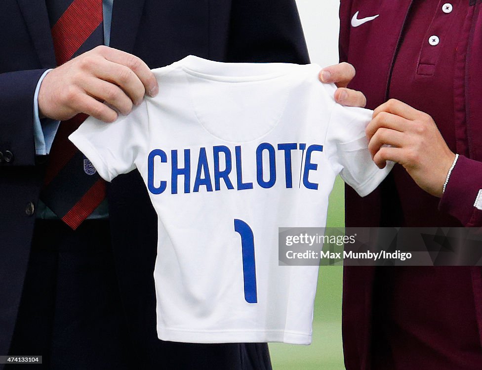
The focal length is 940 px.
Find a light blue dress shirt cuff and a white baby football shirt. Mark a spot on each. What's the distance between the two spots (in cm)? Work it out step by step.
Light blue dress shirt cuff: pixel (42, 125), depth: about 114.1 cm
White baby football shirt: pixel (235, 189), depth: about 117.6 cm
Difference across the image: about 24.6 cm
Depth difference = 117.6 - 114.1 = 3.5 cm
Total distance = sqrt(difference across the image^2 + depth difference^2) = sqrt(24.6^2 + 3.5^2) = 24.8 cm
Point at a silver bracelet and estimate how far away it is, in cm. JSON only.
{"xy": [450, 173], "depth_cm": 108.1}
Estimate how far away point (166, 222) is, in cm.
115.4
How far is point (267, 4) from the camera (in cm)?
127.2
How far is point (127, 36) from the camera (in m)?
1.17
